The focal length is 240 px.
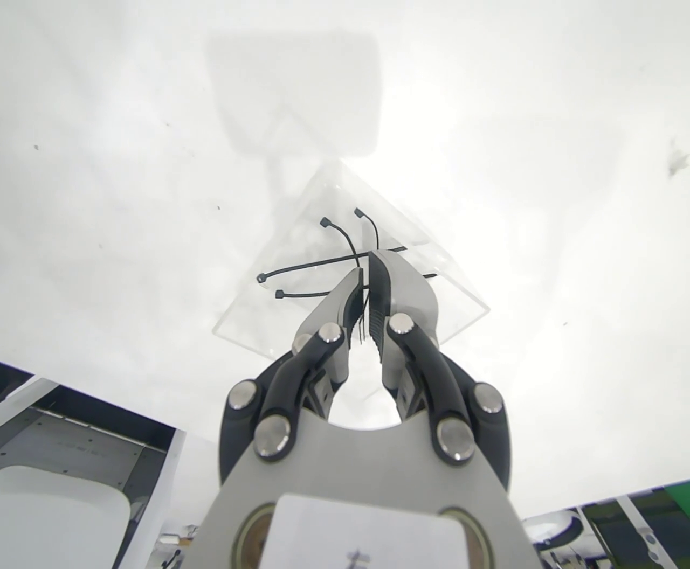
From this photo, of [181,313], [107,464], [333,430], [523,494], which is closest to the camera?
[333,430]

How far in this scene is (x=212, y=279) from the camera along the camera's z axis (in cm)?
14.9

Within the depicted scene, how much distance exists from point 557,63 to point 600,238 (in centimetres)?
9.6

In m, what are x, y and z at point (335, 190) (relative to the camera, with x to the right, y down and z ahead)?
(-0.016, -0.038, 0.122)

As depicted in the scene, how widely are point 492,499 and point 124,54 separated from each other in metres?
0.193

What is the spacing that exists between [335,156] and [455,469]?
0.123 meters

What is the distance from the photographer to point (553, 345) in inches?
7.22

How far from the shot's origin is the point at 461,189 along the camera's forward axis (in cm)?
12.3

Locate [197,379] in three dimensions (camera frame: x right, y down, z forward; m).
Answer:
(-0.140, 0.094, 0.199)

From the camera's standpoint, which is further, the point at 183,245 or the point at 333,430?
the point at 183,245

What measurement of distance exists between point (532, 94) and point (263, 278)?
16.0cm

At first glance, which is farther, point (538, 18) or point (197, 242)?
point (197, 242)

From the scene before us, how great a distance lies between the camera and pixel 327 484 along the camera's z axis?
63 millimetres

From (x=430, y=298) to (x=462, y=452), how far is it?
51 millimetres

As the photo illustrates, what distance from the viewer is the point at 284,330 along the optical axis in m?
0.173

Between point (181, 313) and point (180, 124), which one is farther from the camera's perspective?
point (181, 313)

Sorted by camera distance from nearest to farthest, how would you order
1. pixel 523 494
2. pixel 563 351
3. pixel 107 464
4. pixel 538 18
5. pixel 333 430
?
pixel 333 430, pixel 538 18, pixel 563 351, pixel 523 494, pixel 107 464

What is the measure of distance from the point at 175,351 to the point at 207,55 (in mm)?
189

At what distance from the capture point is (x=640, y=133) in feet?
0.361

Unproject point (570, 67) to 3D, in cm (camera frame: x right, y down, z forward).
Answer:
(8.3, -8.1, 9.8)

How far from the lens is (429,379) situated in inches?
2.85

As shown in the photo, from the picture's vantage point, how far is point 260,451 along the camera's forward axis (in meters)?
0.062

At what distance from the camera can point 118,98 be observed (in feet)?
0.331
